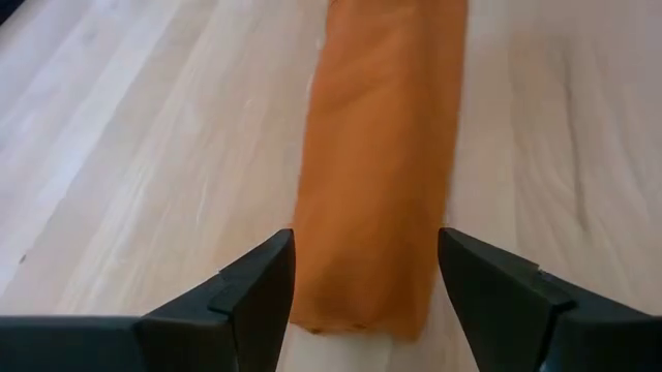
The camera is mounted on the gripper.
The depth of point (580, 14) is 19 cm.
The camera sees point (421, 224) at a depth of 15 cm.
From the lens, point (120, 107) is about 26 cm away.
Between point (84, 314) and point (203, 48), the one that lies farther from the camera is point (203, 48).
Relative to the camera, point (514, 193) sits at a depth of 15 cm.
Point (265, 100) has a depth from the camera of 22 cm.
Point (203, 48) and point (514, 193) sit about 25 cm from each other.
